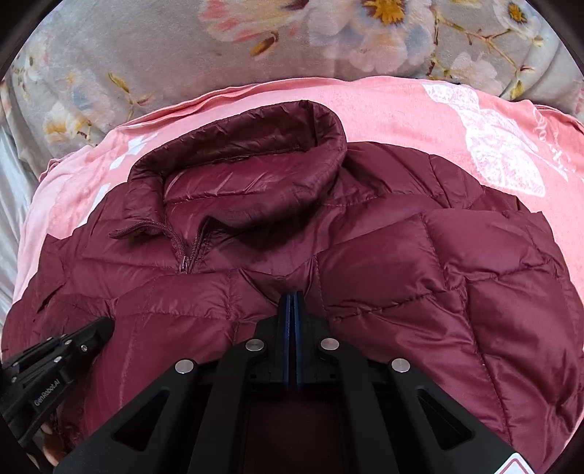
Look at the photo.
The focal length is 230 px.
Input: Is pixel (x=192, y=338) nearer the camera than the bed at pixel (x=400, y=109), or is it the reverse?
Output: pixel (x=192, y=338)
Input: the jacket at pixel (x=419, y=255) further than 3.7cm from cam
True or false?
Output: true
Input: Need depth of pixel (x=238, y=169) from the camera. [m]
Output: about 0.198m
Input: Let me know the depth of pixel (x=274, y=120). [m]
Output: about 0.170m
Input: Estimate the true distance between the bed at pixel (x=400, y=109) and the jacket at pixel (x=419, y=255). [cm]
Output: about 22.9cm
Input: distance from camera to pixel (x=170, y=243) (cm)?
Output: about 15.9cm
